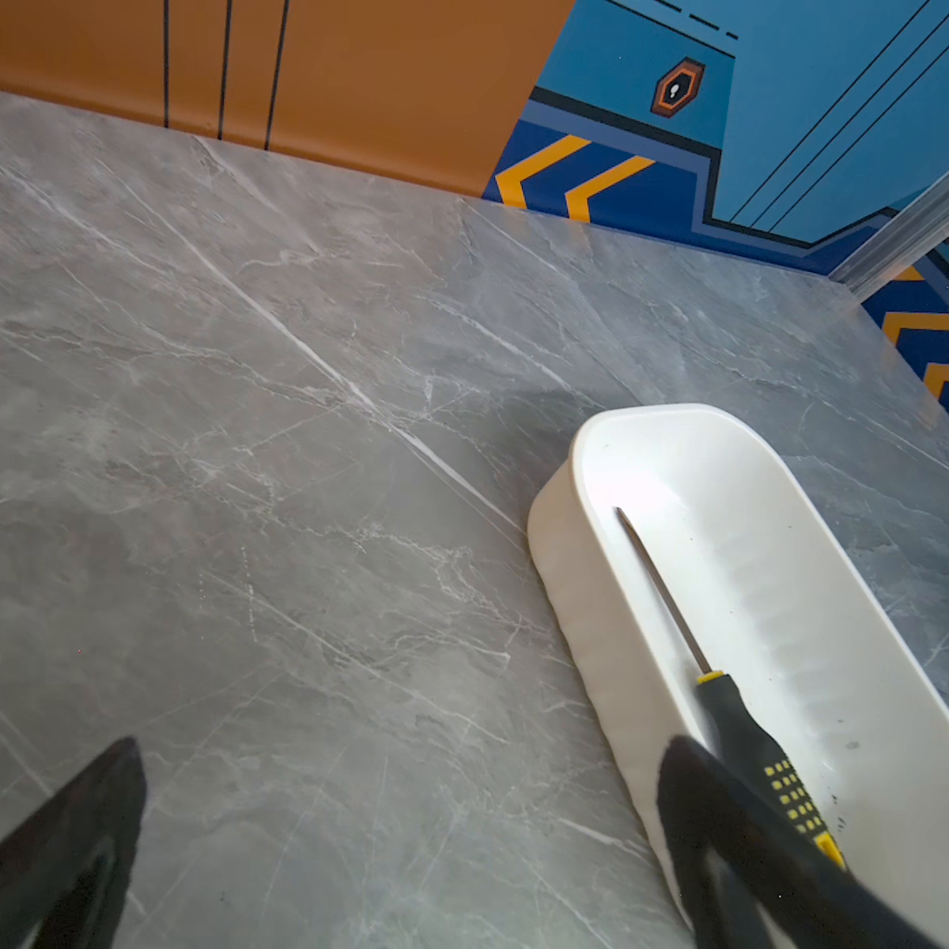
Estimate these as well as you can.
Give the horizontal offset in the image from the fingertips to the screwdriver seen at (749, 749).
Around 16.8cm right.
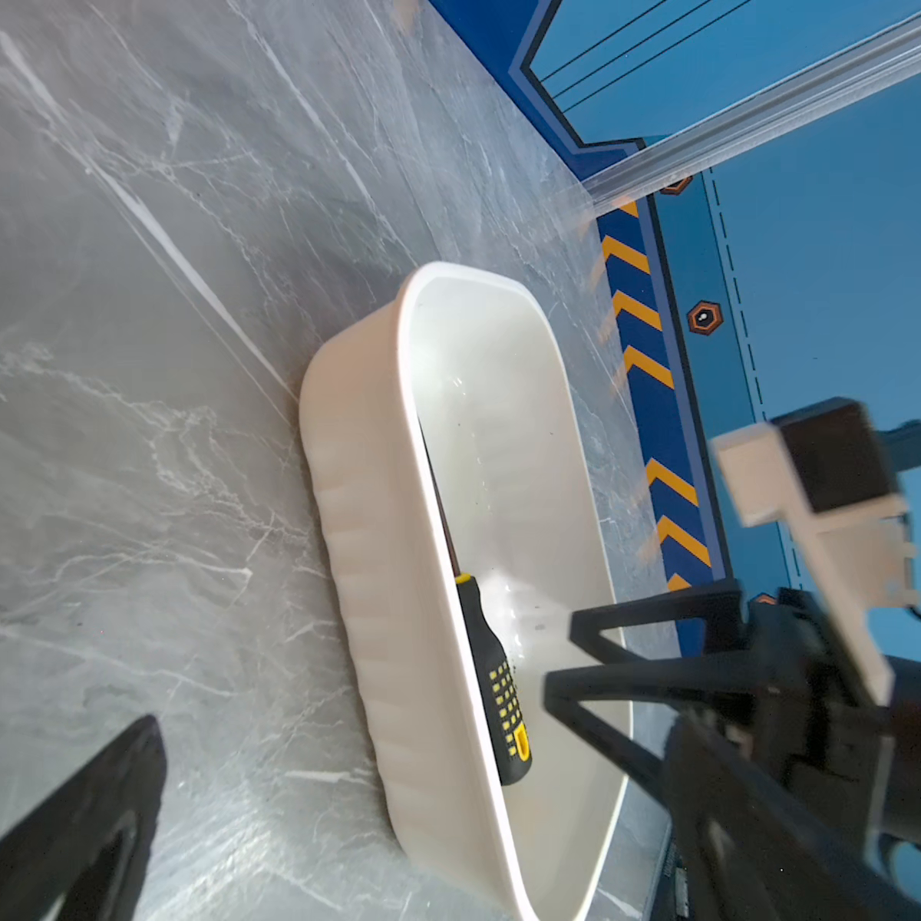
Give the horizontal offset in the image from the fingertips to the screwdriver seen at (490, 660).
Around 3.6cm right.
